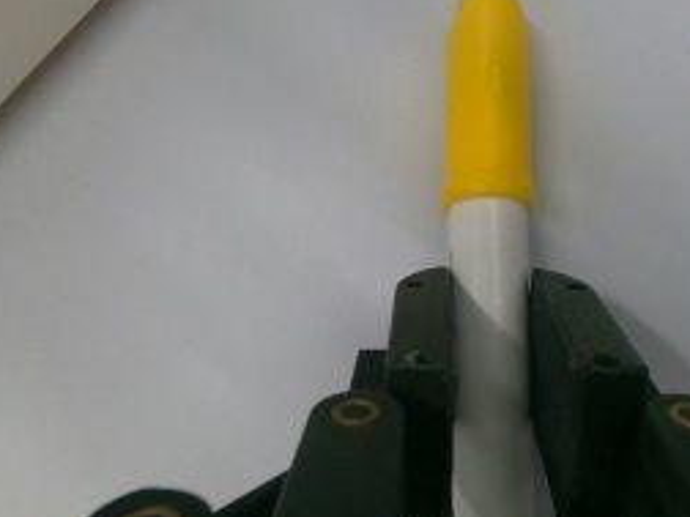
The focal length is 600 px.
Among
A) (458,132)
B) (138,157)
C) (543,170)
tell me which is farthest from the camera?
(138,157)

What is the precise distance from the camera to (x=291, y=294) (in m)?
0.122

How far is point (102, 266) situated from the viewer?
13.4cm

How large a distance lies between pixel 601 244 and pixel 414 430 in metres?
0.060

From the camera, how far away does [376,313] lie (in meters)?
0.117

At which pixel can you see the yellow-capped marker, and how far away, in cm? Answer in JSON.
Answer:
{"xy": [488, 220], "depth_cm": 8.9}

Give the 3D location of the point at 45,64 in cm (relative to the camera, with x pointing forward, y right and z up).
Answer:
(14.9, -6.8, 4.5)

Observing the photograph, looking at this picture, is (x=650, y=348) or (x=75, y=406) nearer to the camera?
(x=650, y=348)

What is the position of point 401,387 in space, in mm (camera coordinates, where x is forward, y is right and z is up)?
(72, 7, -16)

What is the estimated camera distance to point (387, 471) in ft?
0.193

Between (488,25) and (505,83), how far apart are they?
0.033 feet

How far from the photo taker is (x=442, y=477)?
73mm

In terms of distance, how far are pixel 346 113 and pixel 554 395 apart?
0.253 ft

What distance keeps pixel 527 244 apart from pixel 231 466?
70 mm

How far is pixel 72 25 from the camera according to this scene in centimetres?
13.9

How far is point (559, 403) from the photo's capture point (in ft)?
0.240

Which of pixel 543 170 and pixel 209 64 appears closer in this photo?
pixel 543 170

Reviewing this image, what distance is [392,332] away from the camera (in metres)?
0.078
